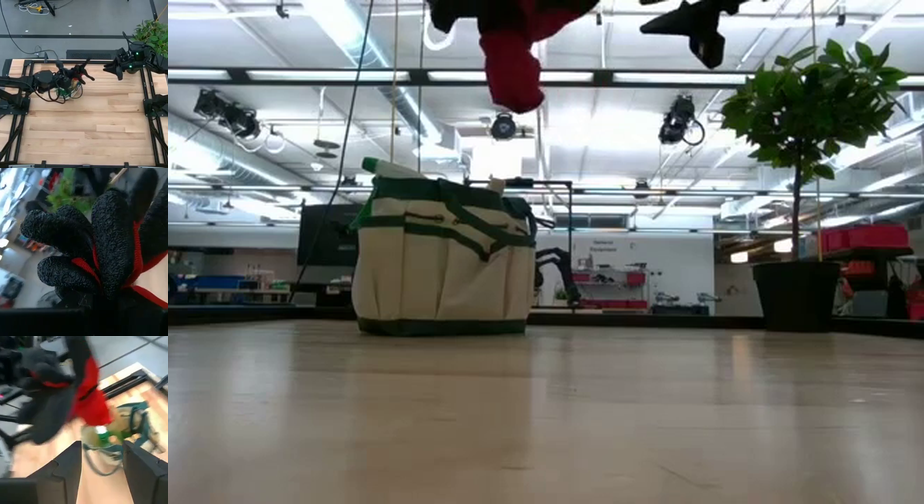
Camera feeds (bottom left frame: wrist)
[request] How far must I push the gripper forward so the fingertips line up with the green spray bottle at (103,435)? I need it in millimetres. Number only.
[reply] 289
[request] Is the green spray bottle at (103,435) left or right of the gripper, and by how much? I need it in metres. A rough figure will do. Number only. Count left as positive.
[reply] -0.03
